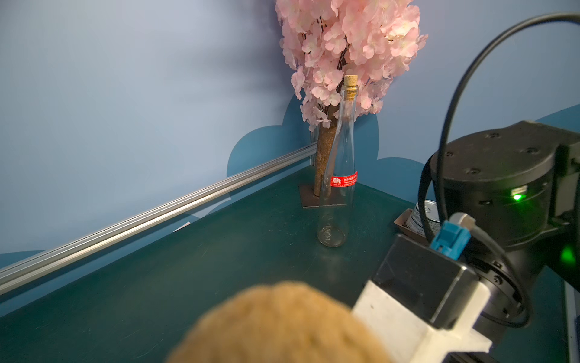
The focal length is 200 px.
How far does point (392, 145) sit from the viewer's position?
0.674 m

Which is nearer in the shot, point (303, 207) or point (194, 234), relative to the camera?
point (194, 234)

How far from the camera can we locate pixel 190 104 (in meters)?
0.494

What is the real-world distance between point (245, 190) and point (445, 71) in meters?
0.638

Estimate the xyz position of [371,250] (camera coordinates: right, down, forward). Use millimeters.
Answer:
(206, 119, 487)

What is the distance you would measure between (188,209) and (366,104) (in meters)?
0.508

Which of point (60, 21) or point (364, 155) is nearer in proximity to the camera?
point (60, 21)

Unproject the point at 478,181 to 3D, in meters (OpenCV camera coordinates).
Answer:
(0.129, -0.010, 0.136)

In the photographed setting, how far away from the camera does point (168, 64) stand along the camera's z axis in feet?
1.434

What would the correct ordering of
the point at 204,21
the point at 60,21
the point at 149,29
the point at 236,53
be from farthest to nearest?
1. the point at 236,53
2. the point at 204,21
3. the point at 149,29
4. the point at 60,21

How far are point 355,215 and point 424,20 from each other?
494 millimetres

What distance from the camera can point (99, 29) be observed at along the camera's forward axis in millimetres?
354

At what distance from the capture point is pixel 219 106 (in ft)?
1.788

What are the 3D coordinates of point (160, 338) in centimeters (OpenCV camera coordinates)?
(-20.6, 21.6, 33.3)

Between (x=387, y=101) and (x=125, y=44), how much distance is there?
0.673 metres

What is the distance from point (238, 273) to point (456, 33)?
0.726 meters

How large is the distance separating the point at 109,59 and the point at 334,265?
58.3cm

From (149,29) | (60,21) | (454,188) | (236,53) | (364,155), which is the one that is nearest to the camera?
(454,188)

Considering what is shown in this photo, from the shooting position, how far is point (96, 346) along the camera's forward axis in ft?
1.061

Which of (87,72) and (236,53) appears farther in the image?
(236,53)

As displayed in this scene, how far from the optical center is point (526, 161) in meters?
0.129

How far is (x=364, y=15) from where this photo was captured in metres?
0.329

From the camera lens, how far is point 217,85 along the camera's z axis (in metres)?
0.523
